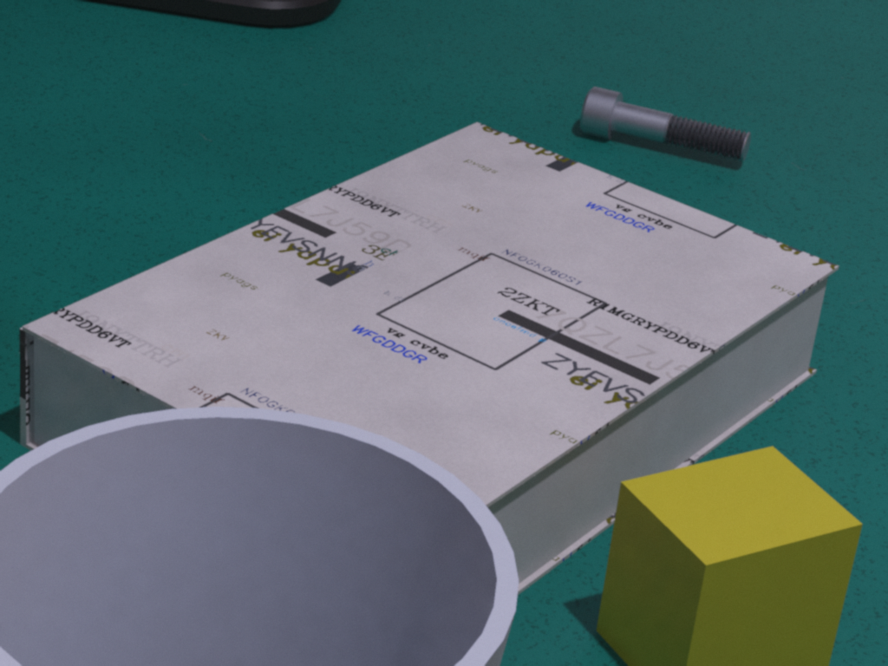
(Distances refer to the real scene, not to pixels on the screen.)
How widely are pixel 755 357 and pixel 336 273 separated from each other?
10.6 centimetres

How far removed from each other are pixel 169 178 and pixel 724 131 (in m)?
0.176

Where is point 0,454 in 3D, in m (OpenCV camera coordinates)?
(-0.103, 0.028, 0.474)

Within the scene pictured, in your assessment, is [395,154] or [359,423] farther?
[395,154]

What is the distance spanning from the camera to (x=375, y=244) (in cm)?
51.3

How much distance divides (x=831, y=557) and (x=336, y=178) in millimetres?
251

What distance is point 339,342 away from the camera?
1.538 ft

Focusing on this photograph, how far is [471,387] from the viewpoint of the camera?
0.457 m

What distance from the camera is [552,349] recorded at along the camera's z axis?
476 mm

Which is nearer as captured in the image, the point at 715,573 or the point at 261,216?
the point at 715,573

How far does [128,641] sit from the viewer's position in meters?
0.319

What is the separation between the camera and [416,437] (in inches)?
17.21

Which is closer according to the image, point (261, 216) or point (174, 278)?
point (174, 278)

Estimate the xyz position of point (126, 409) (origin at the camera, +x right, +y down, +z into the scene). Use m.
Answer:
(-0.070, 0.017, 0.452)

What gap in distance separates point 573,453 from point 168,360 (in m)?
0.092

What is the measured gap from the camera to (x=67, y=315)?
18.43 inches

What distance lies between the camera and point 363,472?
0.309 meters
